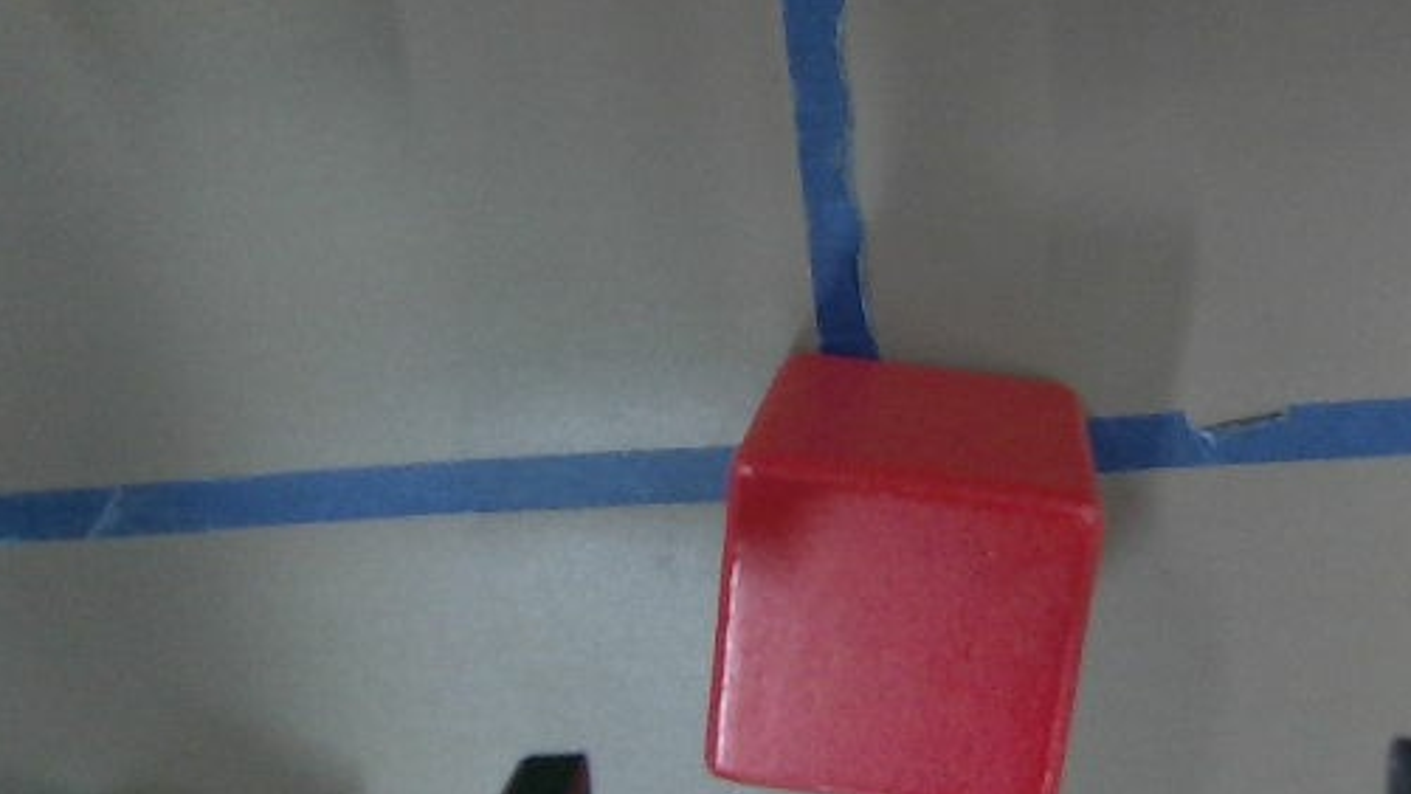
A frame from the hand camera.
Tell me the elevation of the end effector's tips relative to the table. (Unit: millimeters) Roughly 67 mm
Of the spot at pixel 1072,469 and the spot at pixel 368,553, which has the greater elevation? The spot at pixel 1072,469
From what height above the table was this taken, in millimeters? Roughly 206 mm
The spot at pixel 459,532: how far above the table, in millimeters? Roughly 0 mm
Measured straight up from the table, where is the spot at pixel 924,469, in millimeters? Roughly 42 mm
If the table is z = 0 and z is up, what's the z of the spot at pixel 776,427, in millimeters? Roughly 36 mm
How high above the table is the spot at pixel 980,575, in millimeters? Roughly 47 mm
